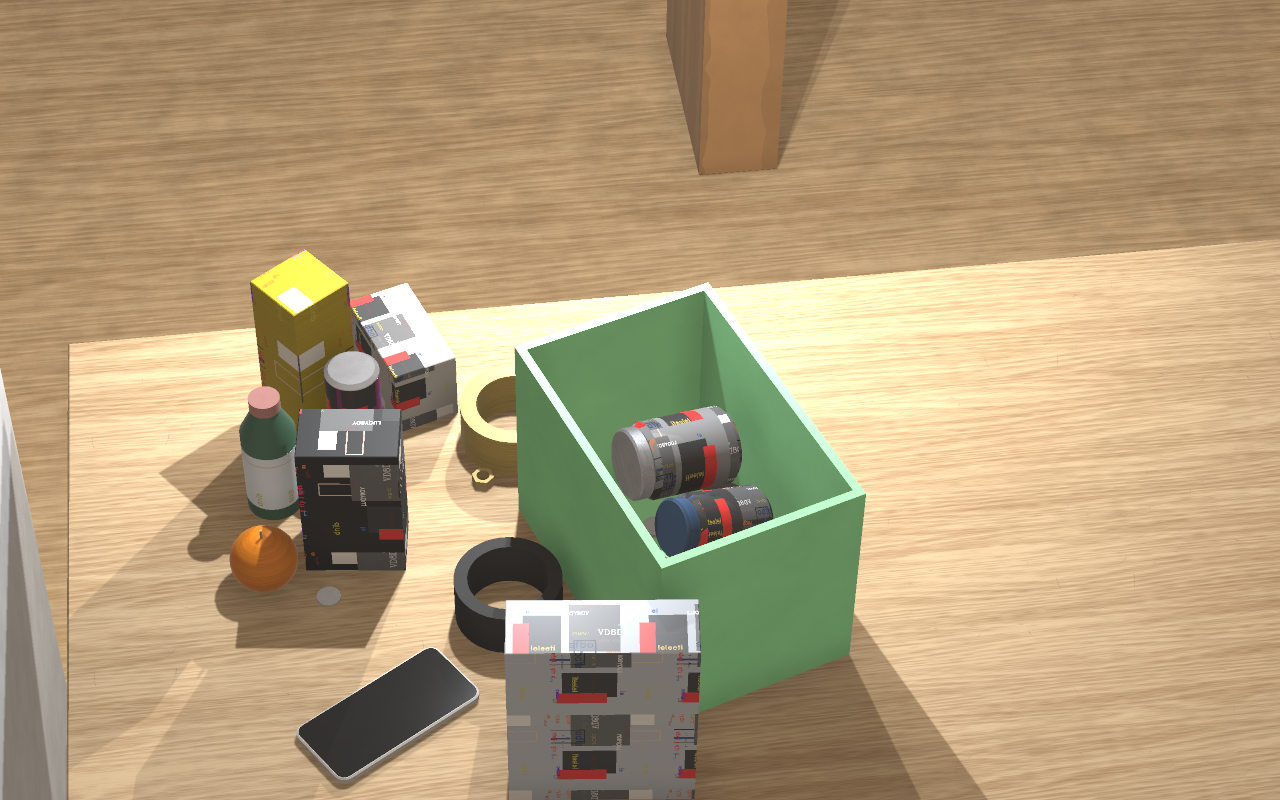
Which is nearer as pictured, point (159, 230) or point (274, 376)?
point (274, 376)

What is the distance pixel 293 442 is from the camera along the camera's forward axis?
104.90 inches

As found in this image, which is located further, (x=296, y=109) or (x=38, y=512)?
(x=296, y=109)

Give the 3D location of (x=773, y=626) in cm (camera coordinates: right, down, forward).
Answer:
(12.0, 20.3, 252.2)

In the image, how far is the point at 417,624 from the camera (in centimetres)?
262.7

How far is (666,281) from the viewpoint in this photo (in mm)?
4190

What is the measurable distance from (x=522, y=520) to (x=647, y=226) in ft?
5.267

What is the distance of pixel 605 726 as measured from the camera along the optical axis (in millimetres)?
2412

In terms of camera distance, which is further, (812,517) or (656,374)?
(656,374)

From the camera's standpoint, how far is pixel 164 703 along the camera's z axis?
255.7 cm

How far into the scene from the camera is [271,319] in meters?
2.667

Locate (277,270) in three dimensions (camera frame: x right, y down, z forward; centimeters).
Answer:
(-34.5, -12.3, 267.1)

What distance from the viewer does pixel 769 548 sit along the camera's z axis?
2440 millimetres

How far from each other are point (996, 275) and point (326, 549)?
2.614 ft

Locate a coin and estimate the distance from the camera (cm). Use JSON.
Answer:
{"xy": [328, 596], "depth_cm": 264.7}

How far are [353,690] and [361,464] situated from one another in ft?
0.680

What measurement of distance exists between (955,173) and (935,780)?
2.002m

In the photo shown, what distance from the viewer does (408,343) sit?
109.38 inches
